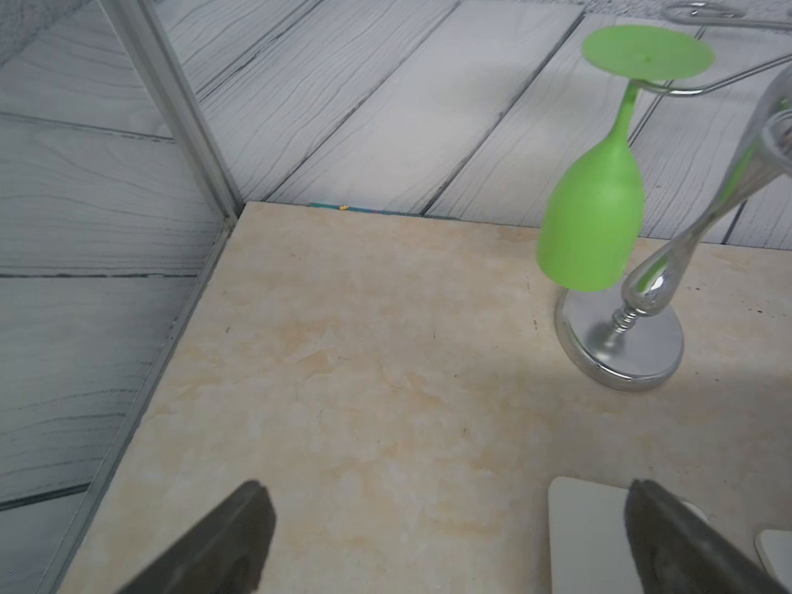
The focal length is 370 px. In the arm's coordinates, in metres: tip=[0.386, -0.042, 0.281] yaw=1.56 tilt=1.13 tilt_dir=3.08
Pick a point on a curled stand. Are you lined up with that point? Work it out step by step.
Curled stand: pixel (620, 332)
Where the gripper would land if lowered straight down: (408, 559)
Offset right in the picture ≈ 0.234 m
Offset up in the picture ≈ 0.199 m
Picture right, in the arm's axes = (cos(yaw), sin(yaw)) = (cos(1.56), sin(1.56)) = (0.011, 1.000)
Picture up, in the arm's axes = (-sin(yaw), cos(yaw)) = (-1.000, 0.011)
Move = offset right × picture right + offset up × picture up = 0.234 × (0.011, 1.000) + 0.199 × (-1.000, 0.011) = (-0.196, 0.236) m
New position = tip + move = (0.386, -0.042) + (-0.196, 0.236) = (0.190, 0.194) m
Distance to move = √((-0.196)² + 0.236²) = 0.307 m
Lined up (within 0.02 m)? 0.307 ≥ 0.02, so no
